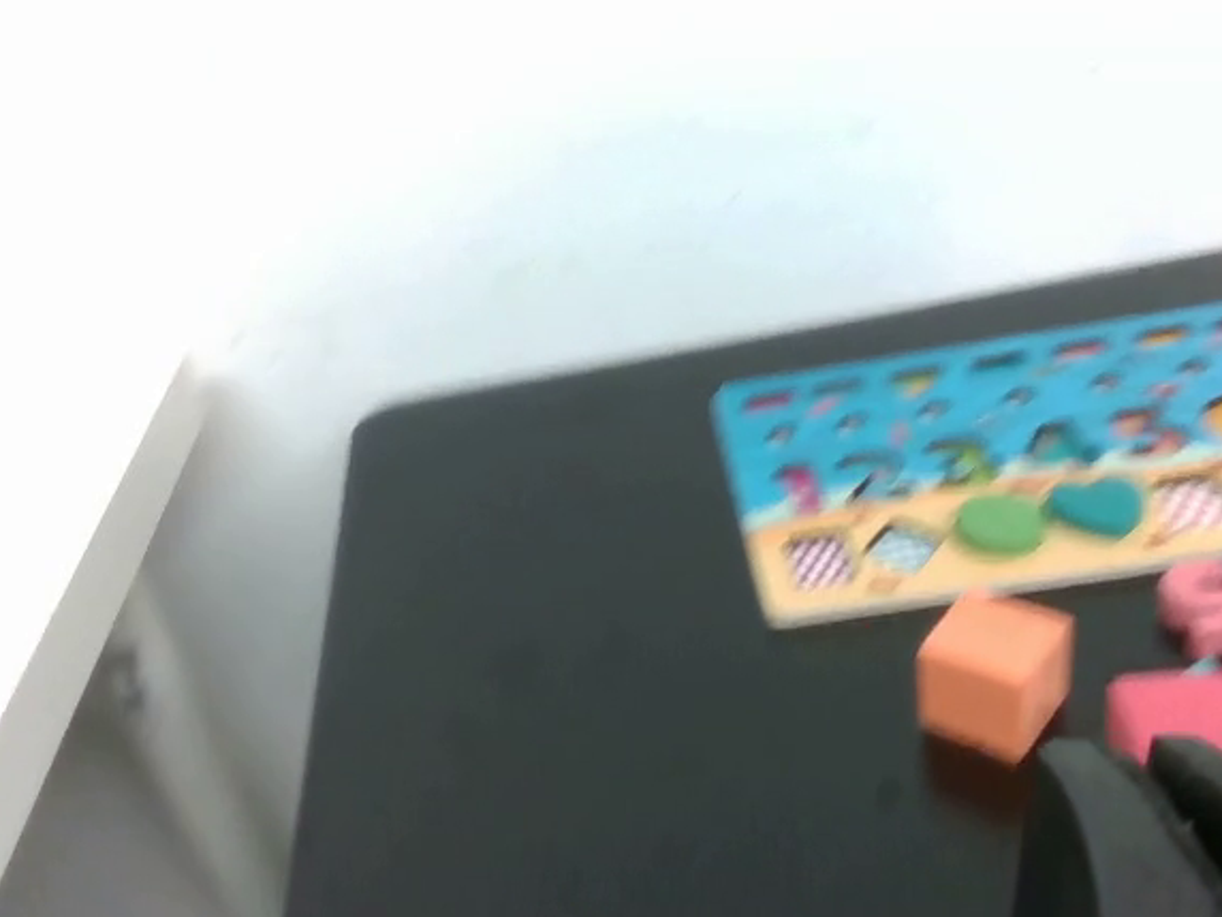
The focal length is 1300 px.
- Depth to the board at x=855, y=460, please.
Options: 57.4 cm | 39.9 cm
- 57.4 cm
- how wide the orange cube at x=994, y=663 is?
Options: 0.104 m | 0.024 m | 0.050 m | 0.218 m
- 0.050 m
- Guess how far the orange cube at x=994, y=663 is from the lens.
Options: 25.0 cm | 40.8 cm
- 40.8 cm
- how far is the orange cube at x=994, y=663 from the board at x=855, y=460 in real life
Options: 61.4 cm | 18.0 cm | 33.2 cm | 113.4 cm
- 18.0 cm
